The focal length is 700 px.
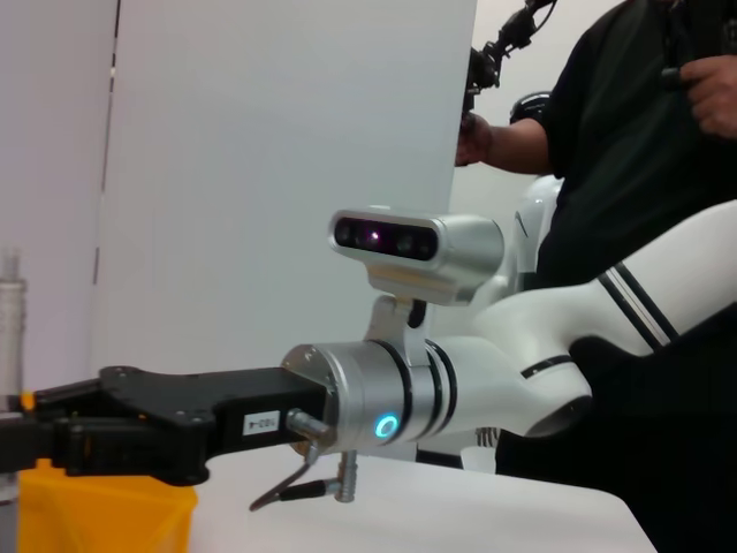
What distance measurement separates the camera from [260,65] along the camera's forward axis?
2.630 feet

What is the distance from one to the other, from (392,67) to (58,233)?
1.331 feet

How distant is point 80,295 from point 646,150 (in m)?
0.719

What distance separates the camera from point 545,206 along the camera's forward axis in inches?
78.05

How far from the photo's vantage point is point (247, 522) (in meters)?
0.612

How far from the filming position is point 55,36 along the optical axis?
67.7 centimetres

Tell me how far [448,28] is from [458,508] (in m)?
0.517

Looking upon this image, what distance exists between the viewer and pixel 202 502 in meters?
0.642

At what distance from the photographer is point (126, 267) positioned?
0.832 m

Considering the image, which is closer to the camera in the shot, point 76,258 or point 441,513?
point 441,513

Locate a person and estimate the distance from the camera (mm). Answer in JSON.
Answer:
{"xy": [622, 173], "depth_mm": 936}

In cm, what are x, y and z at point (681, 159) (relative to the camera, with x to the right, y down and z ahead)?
(39.1, -14.6, 86.3)

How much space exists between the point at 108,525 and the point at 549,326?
1.182 feet

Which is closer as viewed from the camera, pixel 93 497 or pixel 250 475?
pixel 93 497

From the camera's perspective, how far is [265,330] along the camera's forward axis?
0.837 m

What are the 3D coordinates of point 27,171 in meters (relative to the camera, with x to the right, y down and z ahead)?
(-0.312, -0.101, 0.663)

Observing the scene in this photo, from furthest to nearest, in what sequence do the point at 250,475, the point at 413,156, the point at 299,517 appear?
the point at 413,156 > the point at 250,475 > the point at 299,517

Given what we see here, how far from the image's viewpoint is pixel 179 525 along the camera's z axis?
487 mm
